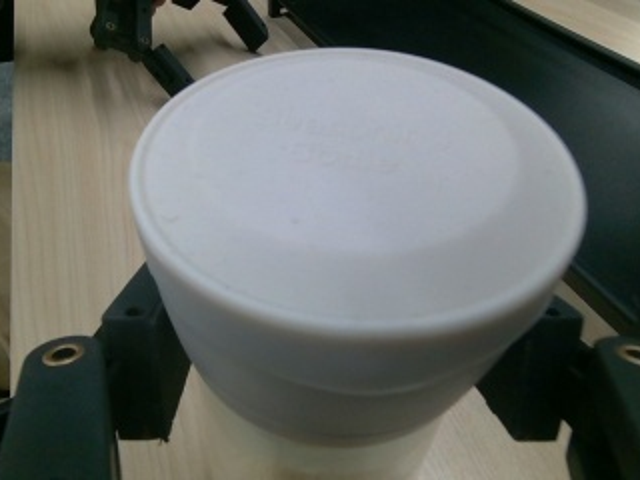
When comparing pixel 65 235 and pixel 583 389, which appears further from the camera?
pixel 65 235

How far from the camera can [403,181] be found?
0.202 feet

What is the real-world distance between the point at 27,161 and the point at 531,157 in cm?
29.5

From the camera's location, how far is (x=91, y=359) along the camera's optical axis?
62 millimetres

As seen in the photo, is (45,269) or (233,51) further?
(233,51)

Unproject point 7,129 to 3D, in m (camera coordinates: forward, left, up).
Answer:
(1.259, 0.971, 0.345)

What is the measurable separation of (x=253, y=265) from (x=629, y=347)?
0.060 m

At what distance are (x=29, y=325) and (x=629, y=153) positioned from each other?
0.350 meters

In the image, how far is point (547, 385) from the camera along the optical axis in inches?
2.99

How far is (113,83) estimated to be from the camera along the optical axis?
0.326 meters

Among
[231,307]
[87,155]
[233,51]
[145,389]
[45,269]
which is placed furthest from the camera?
[233,51]

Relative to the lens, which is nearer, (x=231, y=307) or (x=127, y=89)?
(x=231, y=307)

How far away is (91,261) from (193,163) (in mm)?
183

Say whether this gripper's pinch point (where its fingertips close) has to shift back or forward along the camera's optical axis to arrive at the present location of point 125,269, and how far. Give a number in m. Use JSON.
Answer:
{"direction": "forward", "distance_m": 0.100}

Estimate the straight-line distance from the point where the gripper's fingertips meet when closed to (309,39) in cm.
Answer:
33.3

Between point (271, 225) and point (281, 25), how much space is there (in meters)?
0.408

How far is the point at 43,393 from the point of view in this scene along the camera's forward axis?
5.5 cm

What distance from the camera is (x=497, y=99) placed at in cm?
7.4

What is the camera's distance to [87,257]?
21.6cm

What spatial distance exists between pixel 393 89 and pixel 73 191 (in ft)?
0.765

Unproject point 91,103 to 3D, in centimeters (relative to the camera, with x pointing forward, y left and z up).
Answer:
(30.7, 17.0, 10.2)

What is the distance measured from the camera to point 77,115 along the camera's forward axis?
0.296m

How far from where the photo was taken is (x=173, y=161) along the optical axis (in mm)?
62

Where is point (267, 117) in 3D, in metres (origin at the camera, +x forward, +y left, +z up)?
(0.069, 0.009, 0.020)

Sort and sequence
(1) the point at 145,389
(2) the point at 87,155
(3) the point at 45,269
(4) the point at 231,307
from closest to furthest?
(4) the point at 231,307 < (1) the point at 145,389 < (3) the point at 45,269 < (2) the point at 87,155

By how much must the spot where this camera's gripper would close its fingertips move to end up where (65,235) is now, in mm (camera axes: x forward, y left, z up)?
(111, 137, 9)

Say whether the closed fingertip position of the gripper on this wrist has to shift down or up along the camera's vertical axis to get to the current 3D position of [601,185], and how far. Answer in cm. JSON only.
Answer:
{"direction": "up", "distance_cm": 3.8}
